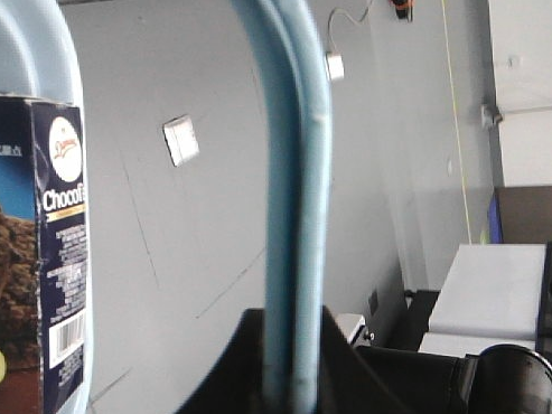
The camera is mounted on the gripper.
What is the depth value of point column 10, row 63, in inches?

8.2

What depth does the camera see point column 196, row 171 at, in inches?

63.1

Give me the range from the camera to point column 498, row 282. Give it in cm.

268.2

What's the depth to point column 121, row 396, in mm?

1310

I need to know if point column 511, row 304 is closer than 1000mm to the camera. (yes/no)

no

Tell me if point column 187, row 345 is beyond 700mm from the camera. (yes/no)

yes

